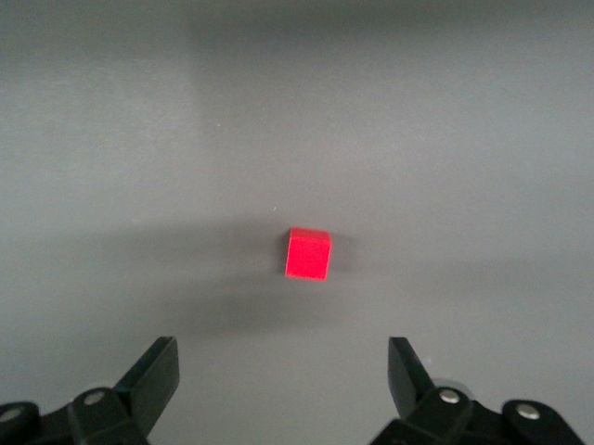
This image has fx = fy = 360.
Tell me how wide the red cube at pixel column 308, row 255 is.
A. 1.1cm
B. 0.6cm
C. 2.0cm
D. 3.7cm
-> D
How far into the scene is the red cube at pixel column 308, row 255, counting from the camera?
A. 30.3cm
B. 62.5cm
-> A
